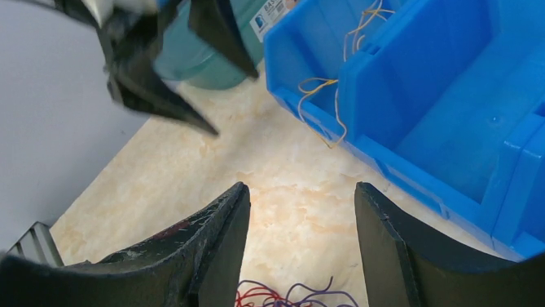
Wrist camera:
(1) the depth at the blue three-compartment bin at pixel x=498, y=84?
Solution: Maybe 14.1in.
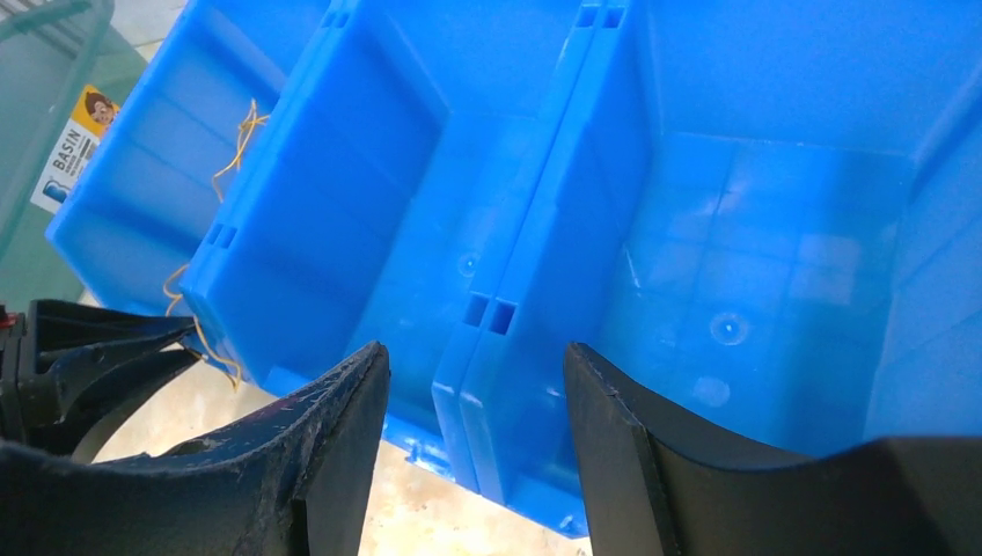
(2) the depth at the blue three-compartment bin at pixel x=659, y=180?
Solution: Maybe 11.5in.
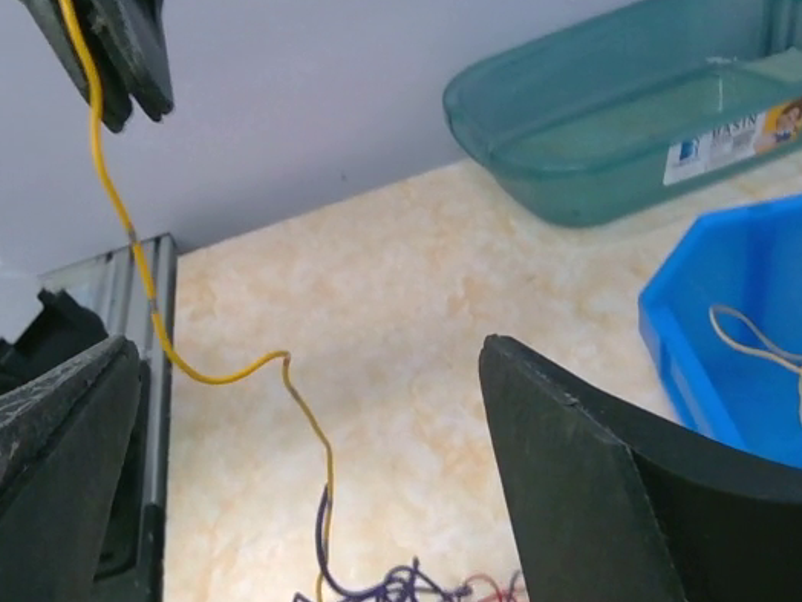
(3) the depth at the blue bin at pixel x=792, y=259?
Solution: Maybe 15.3in.
